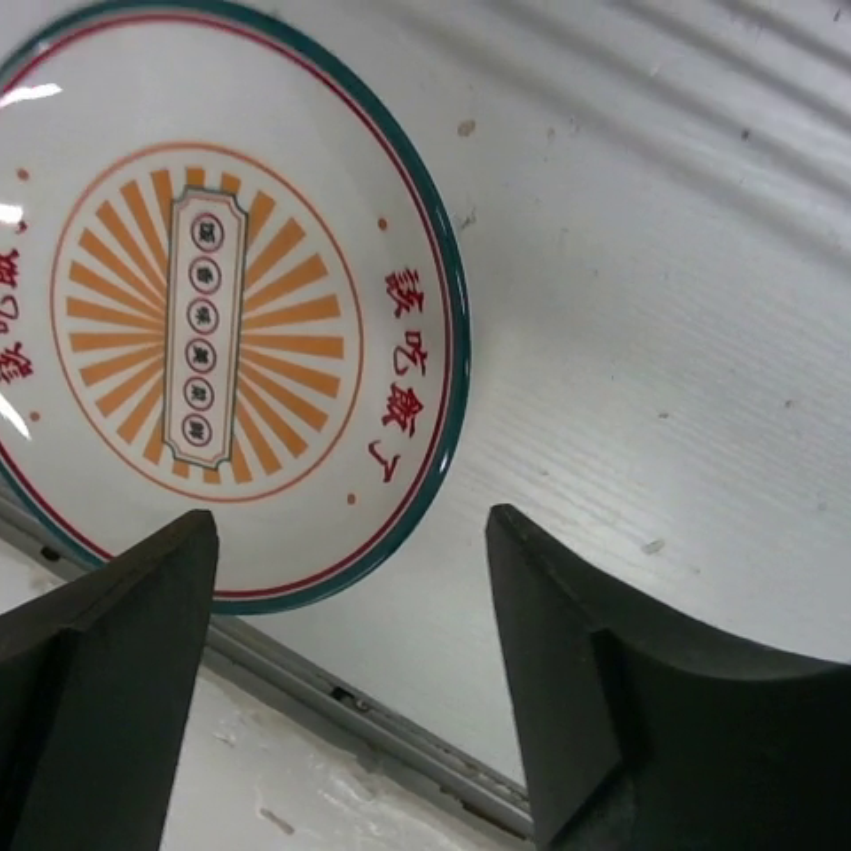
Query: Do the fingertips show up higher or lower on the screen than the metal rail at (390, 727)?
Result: higher
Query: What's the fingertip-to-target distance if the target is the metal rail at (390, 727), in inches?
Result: 6.9 in
